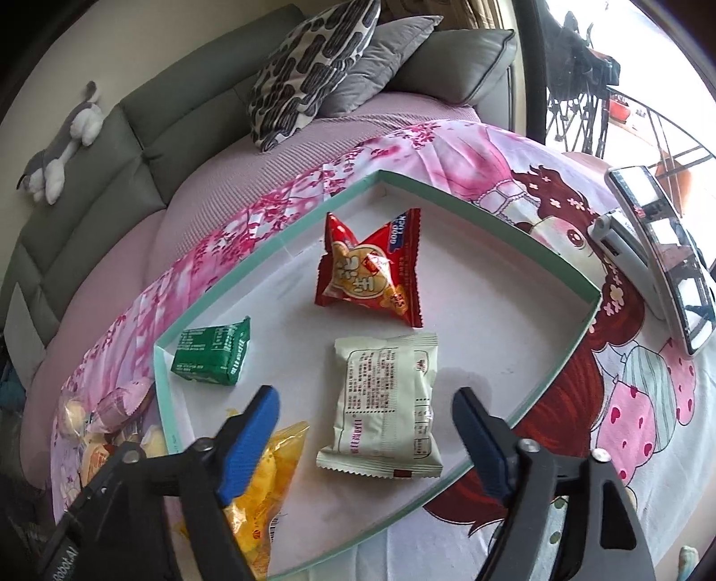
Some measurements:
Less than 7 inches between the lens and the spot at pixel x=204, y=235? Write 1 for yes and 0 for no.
0
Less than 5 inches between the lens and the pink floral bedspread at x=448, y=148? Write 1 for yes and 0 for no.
0
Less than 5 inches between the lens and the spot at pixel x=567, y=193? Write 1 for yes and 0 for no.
0
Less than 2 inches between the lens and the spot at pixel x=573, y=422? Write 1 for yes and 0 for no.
0
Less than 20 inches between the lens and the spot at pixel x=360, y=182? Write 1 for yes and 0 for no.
1
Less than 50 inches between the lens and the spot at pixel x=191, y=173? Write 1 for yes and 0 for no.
1
